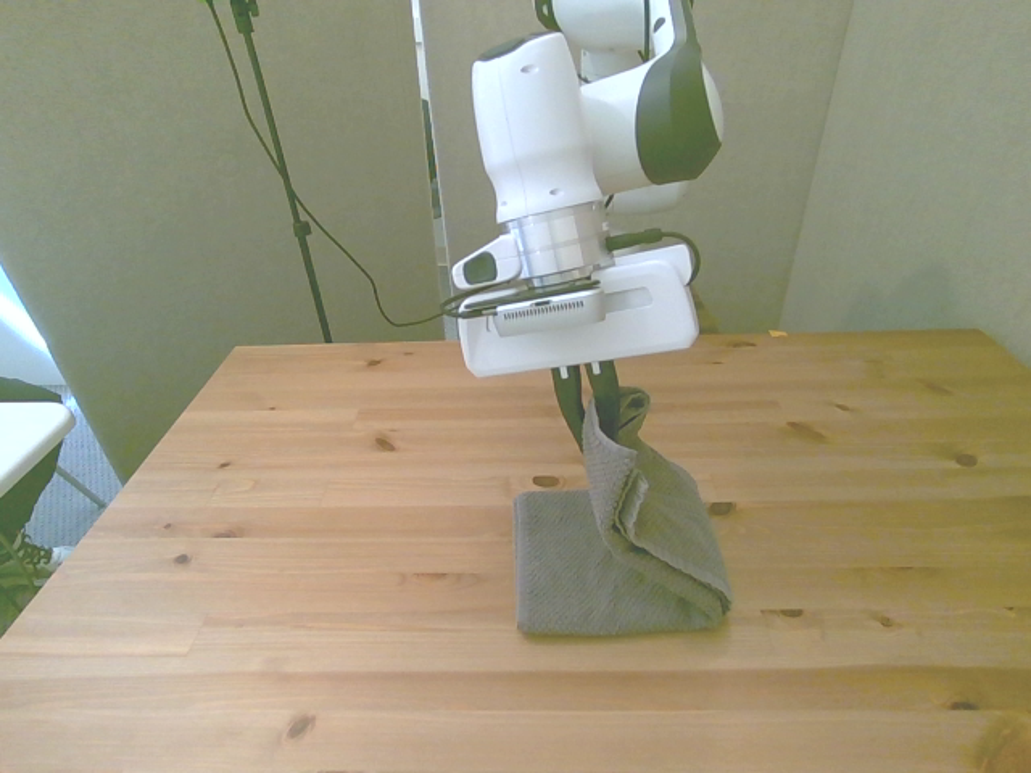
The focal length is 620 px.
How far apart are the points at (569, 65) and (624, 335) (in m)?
0.207
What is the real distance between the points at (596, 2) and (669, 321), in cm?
35.8
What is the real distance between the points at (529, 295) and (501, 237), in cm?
5.2
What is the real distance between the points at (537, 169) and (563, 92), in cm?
5.7
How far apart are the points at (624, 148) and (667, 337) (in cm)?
15.9
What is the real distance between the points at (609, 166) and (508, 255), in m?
0.121
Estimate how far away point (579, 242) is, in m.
0.477
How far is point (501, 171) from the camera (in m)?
0.475
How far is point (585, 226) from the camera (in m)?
0.477
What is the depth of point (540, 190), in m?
0.468
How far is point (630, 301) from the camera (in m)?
0.495
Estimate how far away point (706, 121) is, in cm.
48.9
